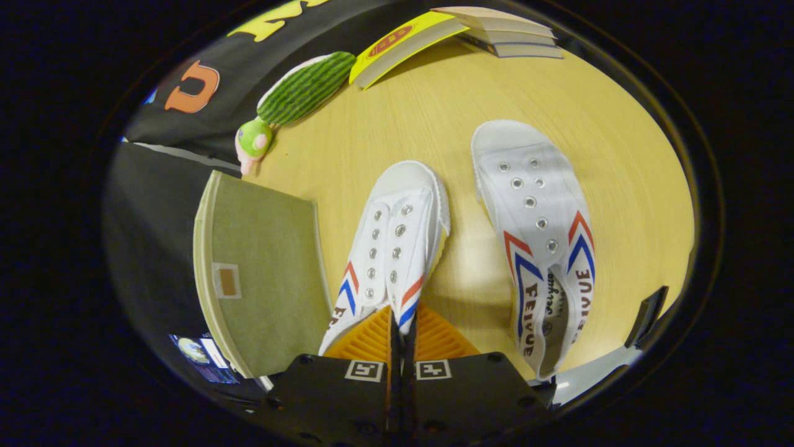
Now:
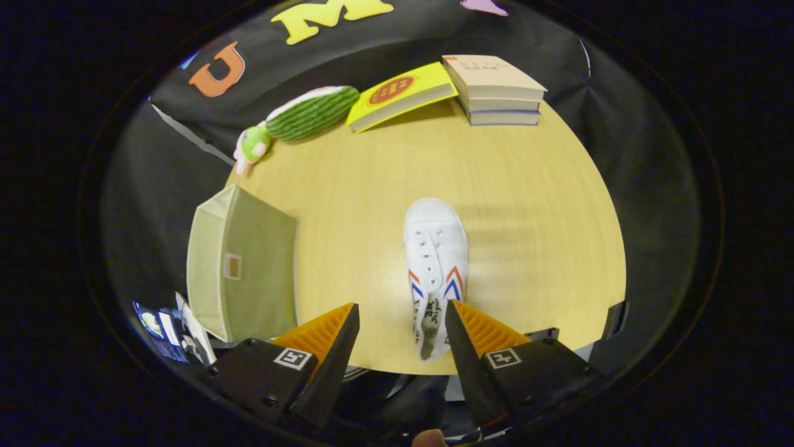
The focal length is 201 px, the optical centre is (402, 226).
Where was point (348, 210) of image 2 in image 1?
[379, 168]
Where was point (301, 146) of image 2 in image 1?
[305, 122]
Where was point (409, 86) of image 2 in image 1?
[409, 31]
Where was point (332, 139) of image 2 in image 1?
[338, 103]
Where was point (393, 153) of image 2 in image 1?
[419, 94]
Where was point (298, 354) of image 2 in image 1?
on the gripper
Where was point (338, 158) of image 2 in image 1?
[350, 118]
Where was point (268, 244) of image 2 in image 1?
[276, 238]
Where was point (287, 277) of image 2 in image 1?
[313, 279]
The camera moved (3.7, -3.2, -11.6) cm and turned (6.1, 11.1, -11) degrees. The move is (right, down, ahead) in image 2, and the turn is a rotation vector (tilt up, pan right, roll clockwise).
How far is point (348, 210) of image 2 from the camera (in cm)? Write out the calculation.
Same point in image 1: (379, 168)
Lens distortion: too large to triangulate
Estimated depth ≈ 35.6 cm
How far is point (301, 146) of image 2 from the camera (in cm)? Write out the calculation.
Same point in image 1: (305, 122)
Lens distortion: too large to triangulate
Estimated depth ≈ 49.3 cm
